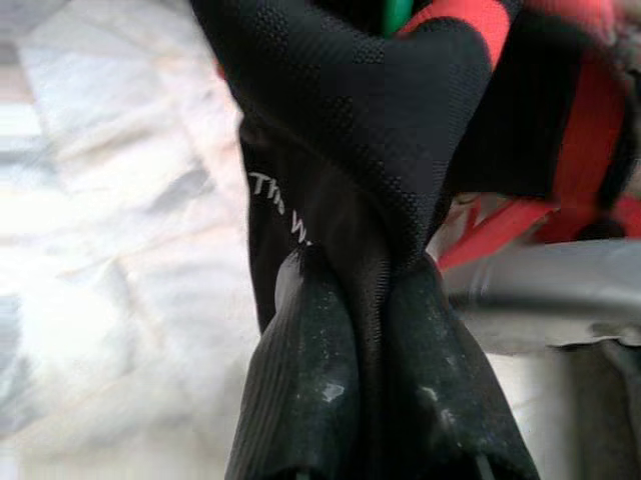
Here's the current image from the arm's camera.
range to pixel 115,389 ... 0.710m
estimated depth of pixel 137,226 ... 0.889m
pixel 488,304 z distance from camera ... 0.387m
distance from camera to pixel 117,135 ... 0.999m
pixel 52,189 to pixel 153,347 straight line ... 0.428m
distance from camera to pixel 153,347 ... 0.767m
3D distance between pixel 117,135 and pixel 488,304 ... 0.965m
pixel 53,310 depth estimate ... 0.750m
